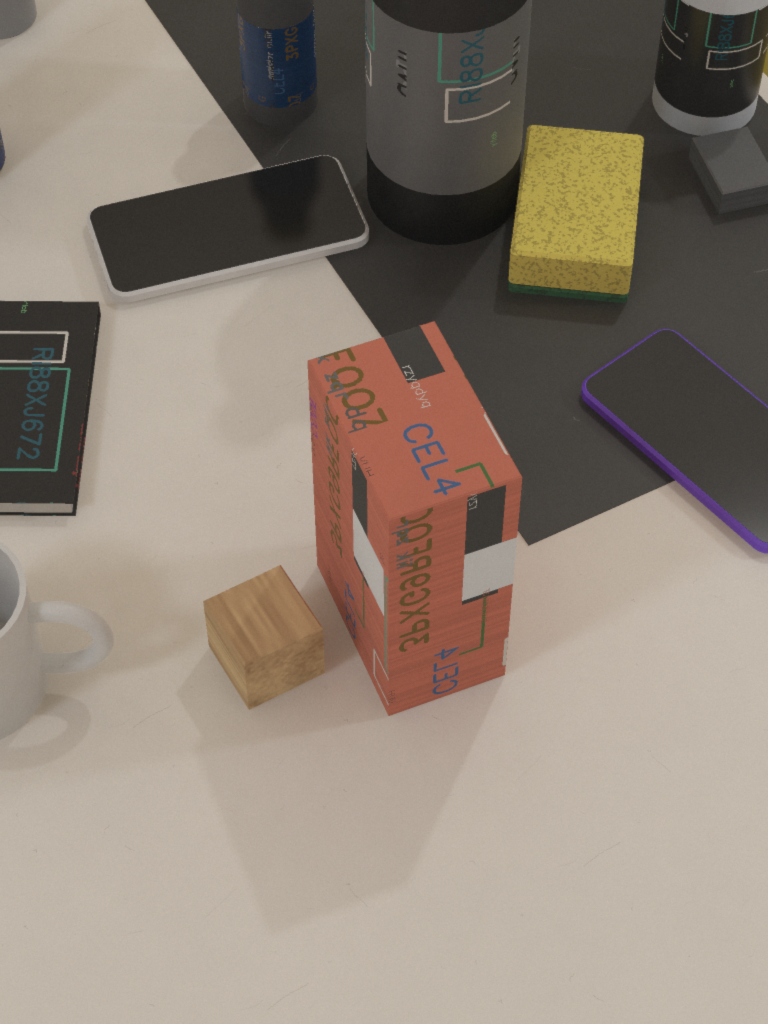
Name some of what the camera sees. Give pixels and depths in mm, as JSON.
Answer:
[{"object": "phone", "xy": [226, 228], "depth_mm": 1170}]

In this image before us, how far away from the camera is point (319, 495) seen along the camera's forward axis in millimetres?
982

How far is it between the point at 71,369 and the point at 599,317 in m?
0.291

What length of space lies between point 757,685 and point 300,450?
268mm

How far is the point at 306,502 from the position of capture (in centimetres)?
106.7

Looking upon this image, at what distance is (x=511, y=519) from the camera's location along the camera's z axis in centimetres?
89.8

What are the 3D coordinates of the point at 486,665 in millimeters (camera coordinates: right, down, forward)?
(49, 74, 989)

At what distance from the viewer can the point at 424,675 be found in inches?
38.33

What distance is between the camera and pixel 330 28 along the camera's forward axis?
4.208 feet

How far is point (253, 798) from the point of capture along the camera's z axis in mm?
965

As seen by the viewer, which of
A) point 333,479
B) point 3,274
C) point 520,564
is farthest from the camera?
point 3,274

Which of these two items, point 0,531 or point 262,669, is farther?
point 0,531

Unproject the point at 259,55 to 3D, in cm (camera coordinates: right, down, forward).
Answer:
(-7.2, -26.3, 118.9)

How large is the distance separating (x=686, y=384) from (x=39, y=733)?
1.272ft

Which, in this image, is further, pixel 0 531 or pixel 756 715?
pixel 0 531

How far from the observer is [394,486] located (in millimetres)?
872

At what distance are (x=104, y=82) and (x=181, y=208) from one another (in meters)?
0.128

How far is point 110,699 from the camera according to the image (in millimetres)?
997
